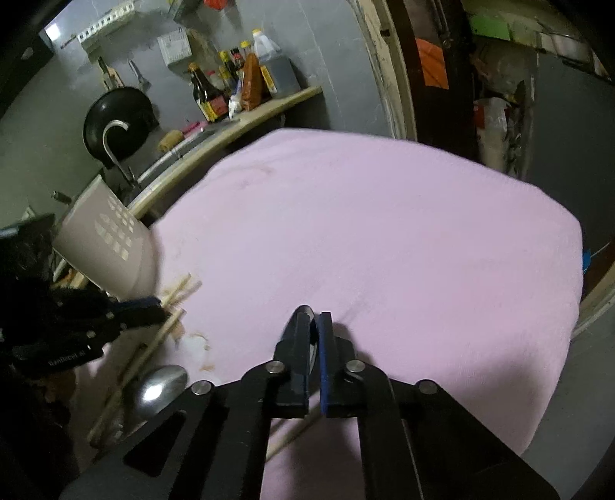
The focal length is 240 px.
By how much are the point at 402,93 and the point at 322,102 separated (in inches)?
10.65

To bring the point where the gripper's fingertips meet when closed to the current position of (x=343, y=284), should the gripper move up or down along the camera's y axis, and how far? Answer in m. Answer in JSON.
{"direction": "up", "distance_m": 0.021}

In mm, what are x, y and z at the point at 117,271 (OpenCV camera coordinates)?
(-205, 13, 190)

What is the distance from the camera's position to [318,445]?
0.312 ft

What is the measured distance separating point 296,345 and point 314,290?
0.065 m

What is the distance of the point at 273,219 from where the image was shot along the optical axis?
212mm

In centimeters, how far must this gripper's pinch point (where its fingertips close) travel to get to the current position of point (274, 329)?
3.0

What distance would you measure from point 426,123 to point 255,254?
67.3cm

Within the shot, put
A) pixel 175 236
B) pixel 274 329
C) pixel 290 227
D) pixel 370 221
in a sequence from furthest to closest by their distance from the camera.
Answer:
pixel 175 236
pixel 290 227
pixel 370 221
pixel 274 329

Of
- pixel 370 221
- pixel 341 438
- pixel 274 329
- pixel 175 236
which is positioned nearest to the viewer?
pixel 341 438

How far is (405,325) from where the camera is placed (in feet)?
0.395

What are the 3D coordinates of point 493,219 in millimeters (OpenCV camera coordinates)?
(137, -30, 134)

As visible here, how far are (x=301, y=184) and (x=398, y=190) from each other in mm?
97

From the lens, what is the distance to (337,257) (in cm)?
16.3

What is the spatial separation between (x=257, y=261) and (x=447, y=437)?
0.565 ft

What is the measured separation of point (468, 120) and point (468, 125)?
0.097 ft

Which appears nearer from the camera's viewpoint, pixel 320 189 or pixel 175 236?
pixel 320 189

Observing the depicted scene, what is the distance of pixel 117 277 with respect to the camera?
0.619 ft

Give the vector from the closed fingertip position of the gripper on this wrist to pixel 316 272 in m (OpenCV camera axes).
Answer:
(0.004, -0.028, 0.033)

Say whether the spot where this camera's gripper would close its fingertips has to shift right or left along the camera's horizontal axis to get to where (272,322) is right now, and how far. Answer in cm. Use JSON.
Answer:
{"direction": "left", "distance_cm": 2.5}

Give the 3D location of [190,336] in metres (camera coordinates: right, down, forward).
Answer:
(-0.095, 0.061, 0.165)

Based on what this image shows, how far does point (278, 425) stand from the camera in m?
0.108

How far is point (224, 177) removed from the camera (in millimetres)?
297

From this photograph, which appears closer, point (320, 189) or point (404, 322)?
point (404, 322)

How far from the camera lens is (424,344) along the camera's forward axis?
0.110 meters

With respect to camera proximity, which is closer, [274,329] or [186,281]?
[274,329]

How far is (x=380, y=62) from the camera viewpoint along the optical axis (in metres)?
0.393
